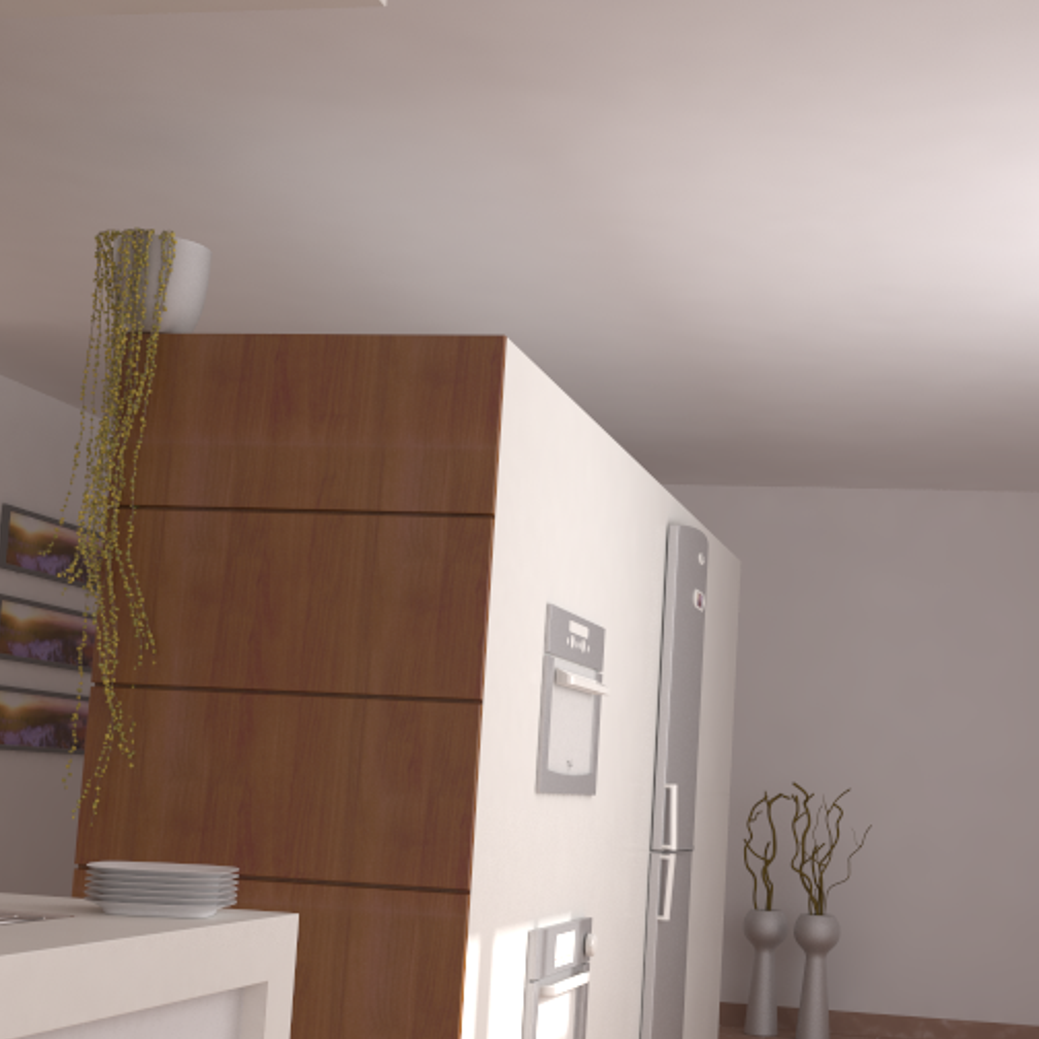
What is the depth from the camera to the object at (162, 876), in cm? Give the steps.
Edges: (86, 874), (237, 878)
Actual span across the view: about 23.7 cm
Span in pixels = sqrt((237 - 86)^2 + (878 - 874)^2) = 151 px
Focal length: about 1830 px
Depth = focal length * actual span / span in pixels = 1830 * 23.7 / 151 = 287.2 cm
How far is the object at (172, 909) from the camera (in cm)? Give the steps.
Edges: (98, 903), (231, 906)
Actual span across the view: about 20.7 cm
Span in pixels = sqrt((231 - 98)^2 + (906 - 903)^2) = 133 px
Depth = focal length * actual span / span in pixels = 1830 * 20.7 / 133 = 284.8 cm
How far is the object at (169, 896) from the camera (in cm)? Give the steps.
Edges: (84, 892), (237, 892)
Actual span across the view: about 24.0 cm
Span in pixels = 237 - 84 = 153 px
Depth = focal length * actual span / span in pixels = 1830 * 24.0 / 153 = 287.1 cm
